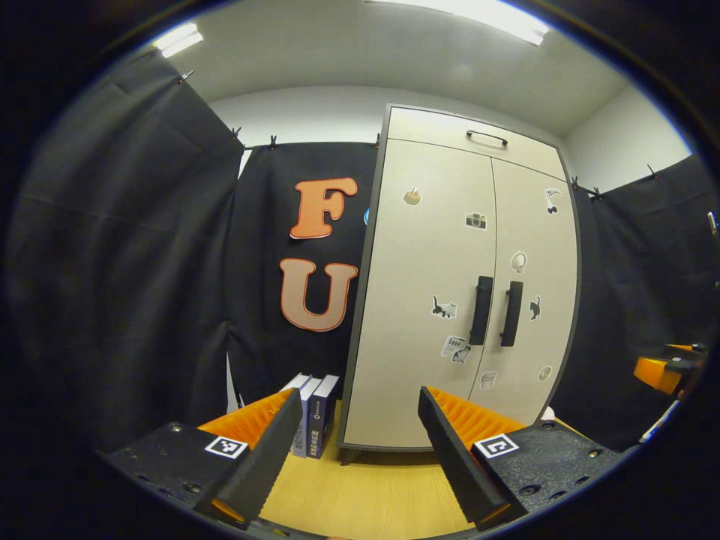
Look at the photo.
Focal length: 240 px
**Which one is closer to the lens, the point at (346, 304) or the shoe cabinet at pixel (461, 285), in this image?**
shoe cabinet at pixel (461, 285)

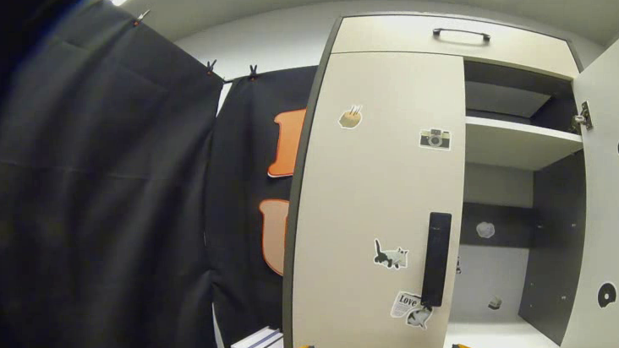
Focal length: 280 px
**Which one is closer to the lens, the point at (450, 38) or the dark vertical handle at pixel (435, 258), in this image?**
dark vertical handle at pixel (435, 258)

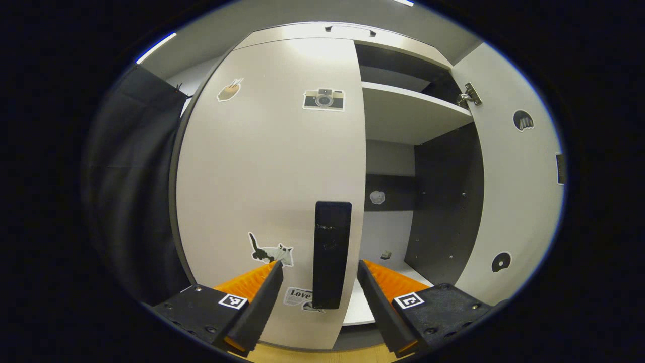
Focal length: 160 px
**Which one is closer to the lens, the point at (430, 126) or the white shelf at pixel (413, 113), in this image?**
white shelf at pixel (413, 113)

